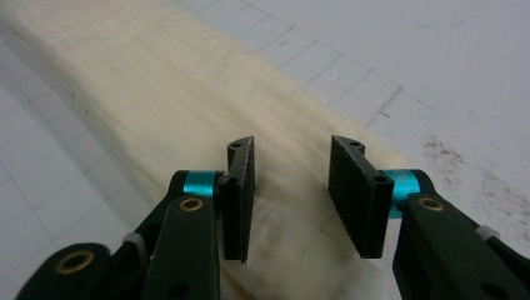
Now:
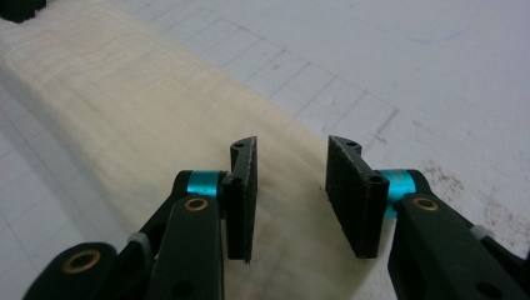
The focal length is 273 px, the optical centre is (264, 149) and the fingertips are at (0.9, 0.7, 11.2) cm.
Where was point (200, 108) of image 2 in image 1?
[214, 73]
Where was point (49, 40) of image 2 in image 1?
[64, 2]
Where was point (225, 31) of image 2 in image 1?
[233, 7]
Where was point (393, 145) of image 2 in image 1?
[396, 120]
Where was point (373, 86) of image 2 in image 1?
[378, 65]
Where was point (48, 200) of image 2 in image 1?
[55, 155]
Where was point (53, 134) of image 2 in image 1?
[60, 93]
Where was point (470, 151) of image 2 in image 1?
[471, 129]
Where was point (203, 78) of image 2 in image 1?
[215, 45]
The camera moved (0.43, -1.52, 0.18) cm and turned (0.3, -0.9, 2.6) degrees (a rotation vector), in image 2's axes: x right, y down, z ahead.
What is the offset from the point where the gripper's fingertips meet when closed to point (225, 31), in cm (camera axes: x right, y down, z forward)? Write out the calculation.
In image 1: (233, 7)
Lens distortion: small
With the camera's turn undone = (233, 7) rotated by (-0.3, 0.9, -2.6) degrees = (231, 11)
Shift in y = 11 - 31 = -20 px
Pixels from centre = 11 - 149 = -138 px
Depth = (focal length * move down - pixels from centre * move ahead) / shift = (273 * (-1.52) - (-138) * 0.18) / (-20) = (-414.96 - (-24.84)) / (-20) = -390.12 / (-20) = 19.5 cm
Right of the camera = (x - centre x) * depth / focal length = (225 - 264) * 19.5 / 273 = -2.8 cm
Down from the camera = (y - centre y) * depth / focal length = (31 - 149) * 19.5 / 273 = -8.4 cm
From the fingertips = (right, down, depth) - fingertips = (-2.8, -8.4, 19.5) - (0.9, 0.7, 11.2) = (-3.7, -9.1, 8.3) cm
Would the fingertips close on that exact spot? no
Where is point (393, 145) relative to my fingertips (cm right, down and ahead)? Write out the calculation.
In image 1: (396, 120)
Lens distortion: small
With the camera's turn undone = (396, 120) rotated by (-0.3, 0.9, -2.6) degrees = (400, 115)
Shift in y = 115 - 145 = -30 px
Pixels from centre = 115 - 149 = -34 px
Depth = (focal length * move down - pixels from centre * move ahead) / shift = (273 * (-1.52) - (-34) * 0.18) / (-30) = (-414.96 - (-6.12)) / (-30) = -408.84 / (-30) = 13.6 cm
Right of the camera = (x - centre x) * depth / focal length = (393 - 264) * 13.6 / 273 = 6.4 cm
Down from the camera = (y - centre y) * depth / focal length = (145 - 149) * 13.6 / 273 = -0.2 cm
From the fingertips = (right, down, depth) - fingertips = (6.4, -0.2, 13.6) - (0.9, 0.7, 11.2) = (5.5, -0.9, 2.4) cm
Would the fingertips close on that exact spot? no
